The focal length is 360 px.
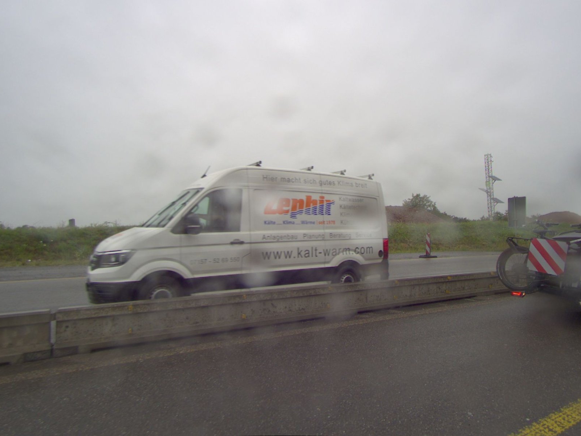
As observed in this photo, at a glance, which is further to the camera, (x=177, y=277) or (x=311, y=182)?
(x=311, y=182)

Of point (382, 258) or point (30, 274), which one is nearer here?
point (382, 258)

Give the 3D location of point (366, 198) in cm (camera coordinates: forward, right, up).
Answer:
(766, 163, 40)

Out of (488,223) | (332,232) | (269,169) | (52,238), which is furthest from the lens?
(52,238)

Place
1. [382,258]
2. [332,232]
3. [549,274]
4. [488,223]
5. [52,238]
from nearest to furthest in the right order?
[549,274] → [488,223] → [332,232] → [382,258] → [52,238]

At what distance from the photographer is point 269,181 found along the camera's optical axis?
6649mm

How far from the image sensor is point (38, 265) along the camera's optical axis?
1201cm

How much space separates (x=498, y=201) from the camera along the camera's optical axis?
5.57 m

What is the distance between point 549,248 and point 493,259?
725mm

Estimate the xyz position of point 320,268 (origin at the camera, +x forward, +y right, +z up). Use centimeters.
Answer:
(695, 58, -94)

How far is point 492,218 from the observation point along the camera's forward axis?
18.3 ft

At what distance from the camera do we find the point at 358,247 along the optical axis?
741 centimetres

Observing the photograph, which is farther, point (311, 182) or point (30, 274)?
point (30, 274)

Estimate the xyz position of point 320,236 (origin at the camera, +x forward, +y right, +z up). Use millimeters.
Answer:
(6946, 585, -351)

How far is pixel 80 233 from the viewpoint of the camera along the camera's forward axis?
18155 millimetres

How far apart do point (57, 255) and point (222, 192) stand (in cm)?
1431

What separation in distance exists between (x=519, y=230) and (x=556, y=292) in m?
0.96

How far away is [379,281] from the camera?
6.47 metres

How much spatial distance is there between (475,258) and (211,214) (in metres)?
4.28

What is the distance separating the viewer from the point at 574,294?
16.0 ft

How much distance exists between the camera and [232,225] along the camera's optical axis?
241 inches

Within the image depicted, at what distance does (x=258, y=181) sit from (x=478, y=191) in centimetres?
373

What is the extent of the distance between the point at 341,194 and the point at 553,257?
3.61 m
